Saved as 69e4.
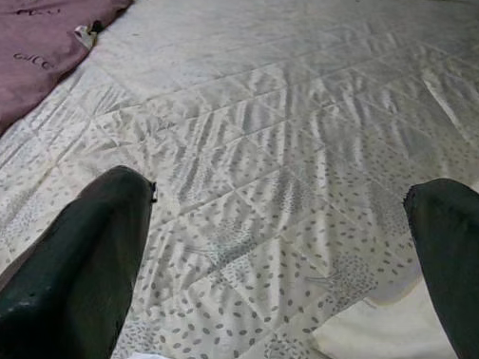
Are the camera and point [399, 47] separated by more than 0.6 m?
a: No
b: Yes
b

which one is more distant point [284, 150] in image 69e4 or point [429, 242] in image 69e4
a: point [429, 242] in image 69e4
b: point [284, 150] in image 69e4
b

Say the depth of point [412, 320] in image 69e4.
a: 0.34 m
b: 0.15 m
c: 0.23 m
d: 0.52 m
a

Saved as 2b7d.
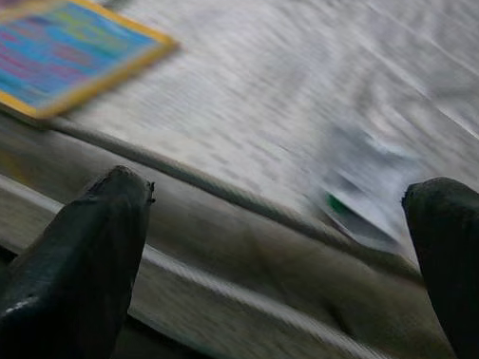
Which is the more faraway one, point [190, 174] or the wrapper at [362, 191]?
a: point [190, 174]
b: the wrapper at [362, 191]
a

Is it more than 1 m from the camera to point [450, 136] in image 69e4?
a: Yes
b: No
b

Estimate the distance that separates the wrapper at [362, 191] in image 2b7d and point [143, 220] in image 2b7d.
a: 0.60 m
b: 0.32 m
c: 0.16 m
c

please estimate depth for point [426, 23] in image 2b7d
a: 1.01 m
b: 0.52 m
b

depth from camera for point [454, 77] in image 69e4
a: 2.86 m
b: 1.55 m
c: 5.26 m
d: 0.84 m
d

